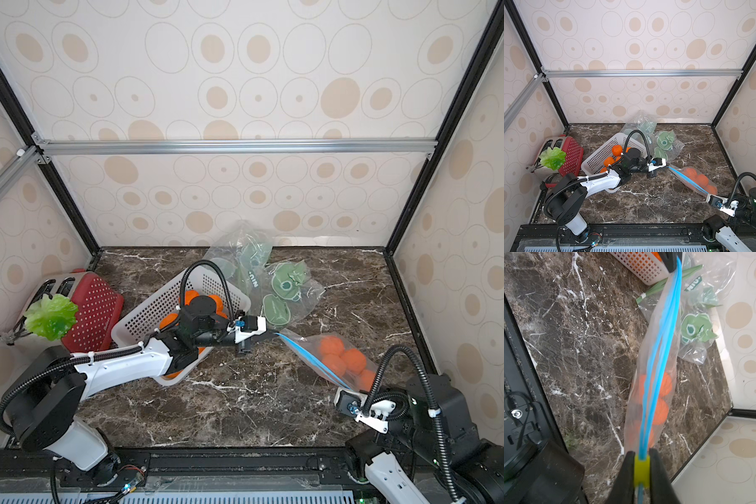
Query: How far am I from the yellow slider near column 641, row 470, measured at the fingertips, in centimetres?
Result: 1.5
